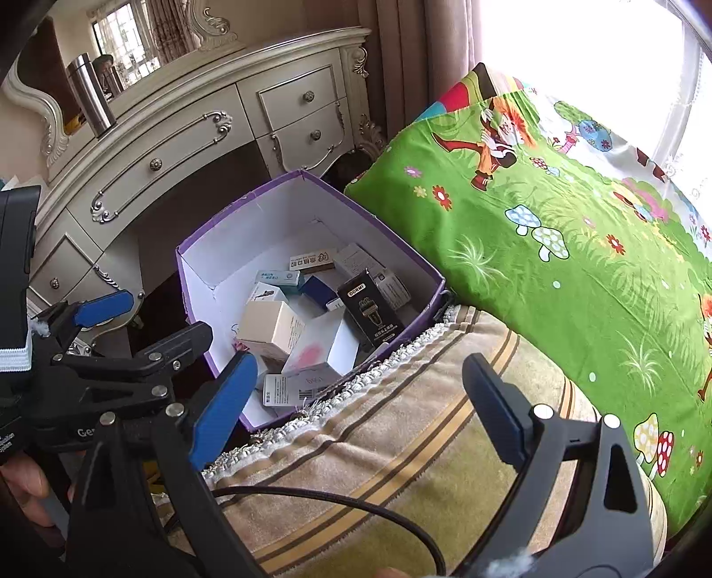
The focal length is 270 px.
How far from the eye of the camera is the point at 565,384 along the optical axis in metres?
0.157

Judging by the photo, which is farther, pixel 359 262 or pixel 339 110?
pixel 339 110

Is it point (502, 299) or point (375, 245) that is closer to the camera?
point (502, 299)

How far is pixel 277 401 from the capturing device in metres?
0.283

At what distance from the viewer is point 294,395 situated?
0.942ft

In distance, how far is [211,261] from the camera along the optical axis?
402 millimetres

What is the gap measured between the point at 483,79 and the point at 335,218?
37.9 centimetres

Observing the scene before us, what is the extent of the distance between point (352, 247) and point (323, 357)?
7.82 inches

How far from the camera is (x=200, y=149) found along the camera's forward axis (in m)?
0.466

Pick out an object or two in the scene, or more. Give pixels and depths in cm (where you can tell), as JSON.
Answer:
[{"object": "steel flask", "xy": [91, 96]}, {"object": "green cartoon blanket", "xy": [556, 249], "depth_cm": 27.6}, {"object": "striped cushion", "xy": [401, 445], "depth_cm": 12.2}, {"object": "black cable", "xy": [356, 503]}, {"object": "box", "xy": [196, 285]}]

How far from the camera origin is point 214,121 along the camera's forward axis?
446 millimetres

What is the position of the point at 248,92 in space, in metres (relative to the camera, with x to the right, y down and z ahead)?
(-0.234, -0.383, 0.442)

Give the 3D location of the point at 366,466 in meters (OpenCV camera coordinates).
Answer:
(0.003, 0.095, 0.113)

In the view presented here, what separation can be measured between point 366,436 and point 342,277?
0.292 meters

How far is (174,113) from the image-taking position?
37.4 cm

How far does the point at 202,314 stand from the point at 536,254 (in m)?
0.426

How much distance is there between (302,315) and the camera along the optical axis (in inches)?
14.69

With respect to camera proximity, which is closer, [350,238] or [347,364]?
[347,364]
